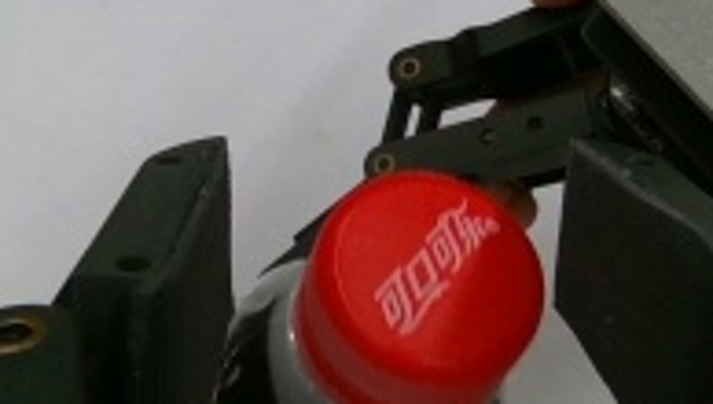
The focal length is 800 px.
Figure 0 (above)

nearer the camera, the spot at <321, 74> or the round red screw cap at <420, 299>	round red screw cap at <420, 299>
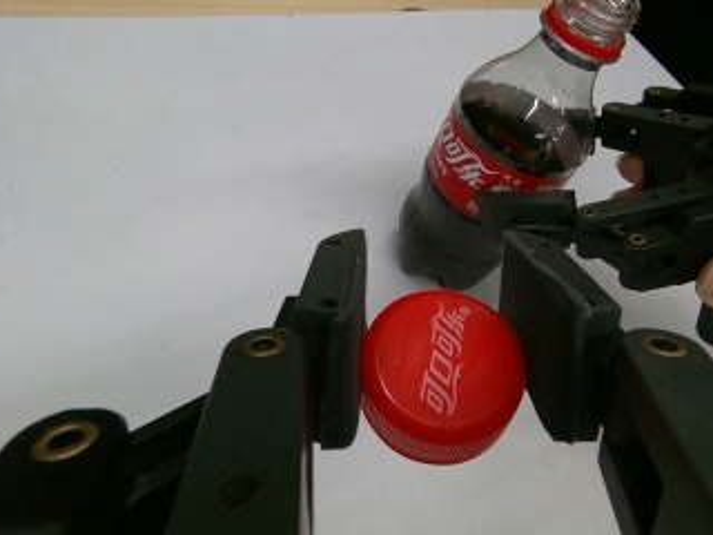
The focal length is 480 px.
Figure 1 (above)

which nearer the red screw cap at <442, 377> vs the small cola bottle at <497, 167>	red screw cap
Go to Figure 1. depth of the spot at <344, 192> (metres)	0.29
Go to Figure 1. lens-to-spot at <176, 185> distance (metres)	0.26
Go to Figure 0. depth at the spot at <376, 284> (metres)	0.10
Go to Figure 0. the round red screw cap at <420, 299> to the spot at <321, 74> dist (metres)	0.26
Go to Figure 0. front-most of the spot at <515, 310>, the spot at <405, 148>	spot at <515, 310>
